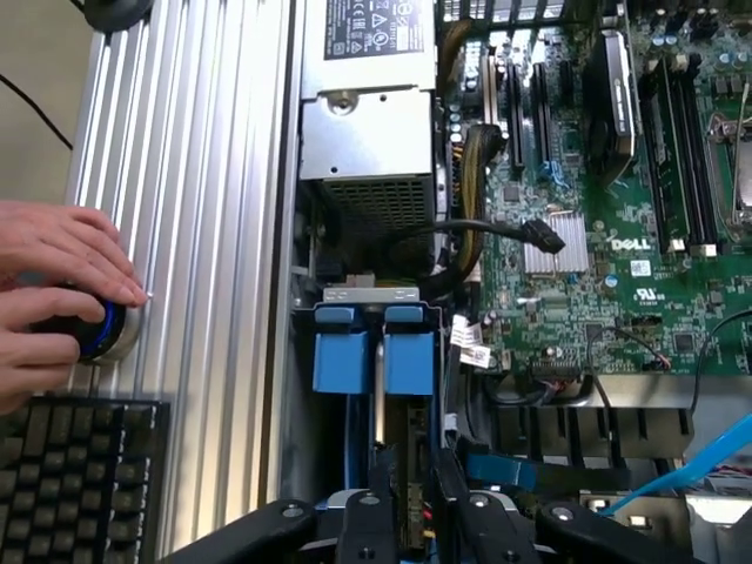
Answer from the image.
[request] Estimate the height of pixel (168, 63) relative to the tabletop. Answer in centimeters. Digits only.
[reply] 0.0
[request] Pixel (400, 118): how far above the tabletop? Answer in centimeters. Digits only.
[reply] 16.9
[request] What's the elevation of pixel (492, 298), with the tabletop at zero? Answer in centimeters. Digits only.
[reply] 2.1
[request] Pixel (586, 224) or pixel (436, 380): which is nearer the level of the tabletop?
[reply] pixel (586, 224)
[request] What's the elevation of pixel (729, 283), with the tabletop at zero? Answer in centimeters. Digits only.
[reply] 1.9
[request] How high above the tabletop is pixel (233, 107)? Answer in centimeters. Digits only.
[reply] 0.0
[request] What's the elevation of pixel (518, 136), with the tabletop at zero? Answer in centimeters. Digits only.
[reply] 2.7
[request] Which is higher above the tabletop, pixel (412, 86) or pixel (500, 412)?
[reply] pixel (412, 86)
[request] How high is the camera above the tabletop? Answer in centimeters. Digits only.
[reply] 36.6
